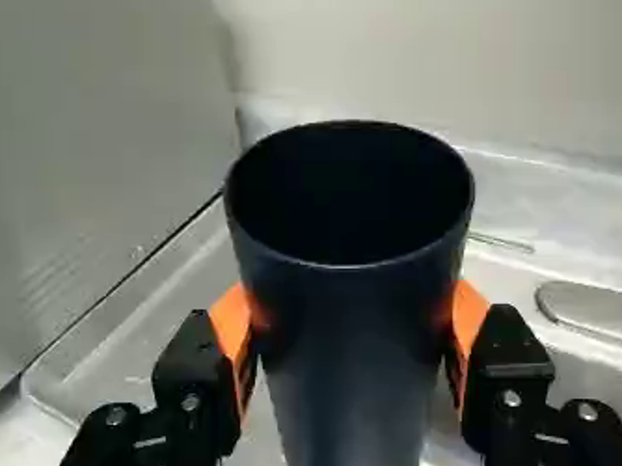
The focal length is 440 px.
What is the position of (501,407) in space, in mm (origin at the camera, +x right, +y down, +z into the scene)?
(51, 47, 119)

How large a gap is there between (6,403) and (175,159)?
0.789 ft

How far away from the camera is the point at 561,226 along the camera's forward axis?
432mm

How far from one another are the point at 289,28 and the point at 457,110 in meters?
0.20

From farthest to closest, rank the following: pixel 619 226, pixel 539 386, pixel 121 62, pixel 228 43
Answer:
pixel 228 43, pixel 619 226, pixel 121 62, pixel 539 386

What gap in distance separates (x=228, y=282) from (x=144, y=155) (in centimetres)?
14.6

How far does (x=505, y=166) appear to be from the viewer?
42.7 cm

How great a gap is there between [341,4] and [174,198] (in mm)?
256

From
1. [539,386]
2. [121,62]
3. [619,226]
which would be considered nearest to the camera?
[539,386]

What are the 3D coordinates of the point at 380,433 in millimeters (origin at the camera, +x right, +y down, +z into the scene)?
(23, 64, 146)

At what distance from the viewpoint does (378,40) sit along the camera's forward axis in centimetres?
43.5

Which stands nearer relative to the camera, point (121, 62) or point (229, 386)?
point (229, 386)

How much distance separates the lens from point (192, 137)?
1.484ft

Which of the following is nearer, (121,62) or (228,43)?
(121,62)

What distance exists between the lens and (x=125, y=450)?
121mm

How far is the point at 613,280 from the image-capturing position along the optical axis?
0.41 meters

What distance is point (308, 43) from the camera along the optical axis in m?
0.47

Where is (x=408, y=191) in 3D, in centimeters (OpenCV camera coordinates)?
(3.4, -1.4, 15.1)

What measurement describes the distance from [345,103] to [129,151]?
9.26 inches

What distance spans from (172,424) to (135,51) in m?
0.33

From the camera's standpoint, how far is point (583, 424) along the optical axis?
114 millimetres

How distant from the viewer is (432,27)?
0.40m

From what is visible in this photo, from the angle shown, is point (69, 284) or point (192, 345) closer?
point (192, 345)
